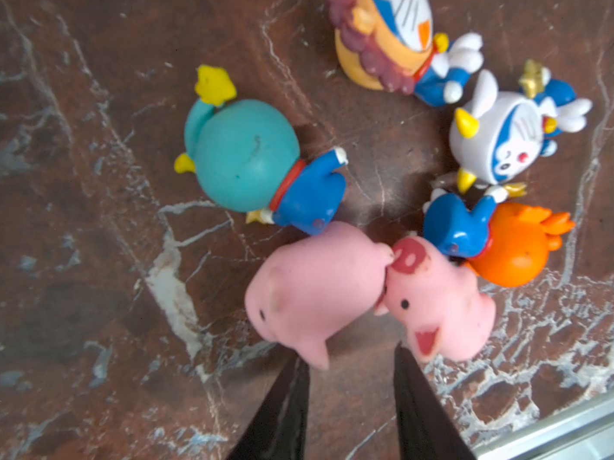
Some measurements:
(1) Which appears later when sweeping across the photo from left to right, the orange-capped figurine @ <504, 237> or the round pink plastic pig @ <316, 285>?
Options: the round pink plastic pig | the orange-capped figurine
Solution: the orange-capped figurine
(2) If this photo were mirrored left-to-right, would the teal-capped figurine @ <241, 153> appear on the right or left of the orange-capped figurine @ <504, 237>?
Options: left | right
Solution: right
